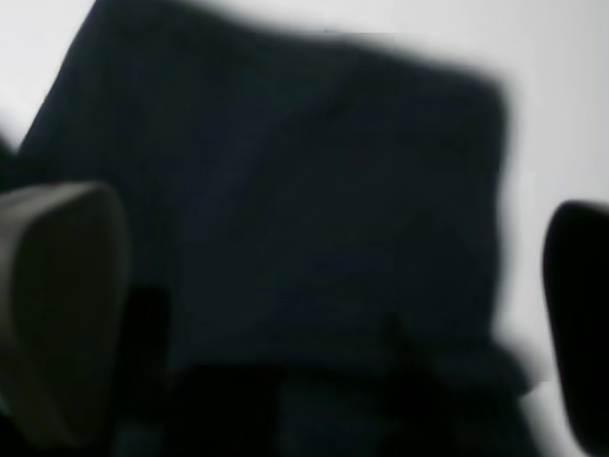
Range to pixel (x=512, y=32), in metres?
The depth is 0.295 m.

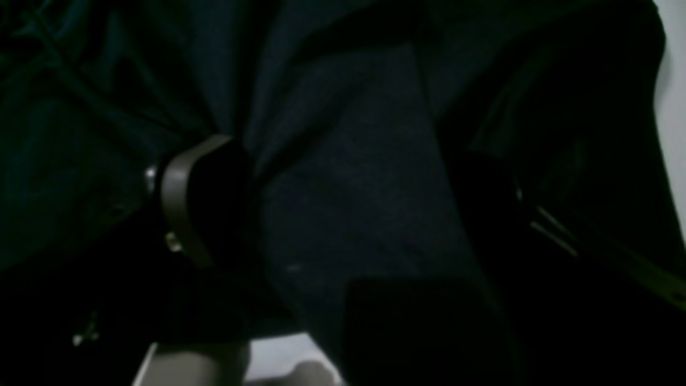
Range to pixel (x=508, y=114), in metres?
The depth is 0.109 m.

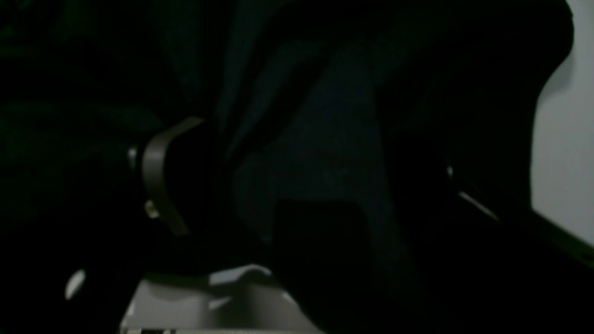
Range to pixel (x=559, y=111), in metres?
The depth is 0.148 m.

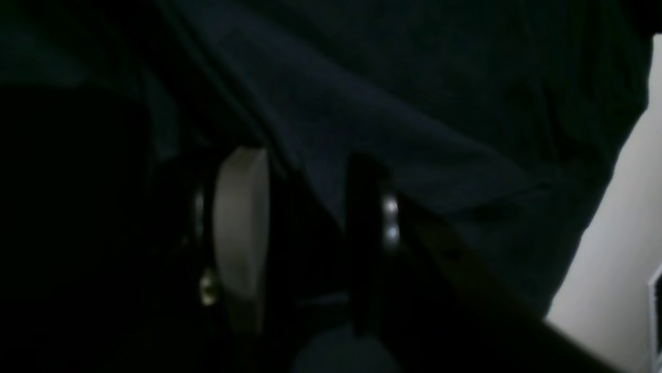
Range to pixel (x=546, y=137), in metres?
The depth is 0.212 m.

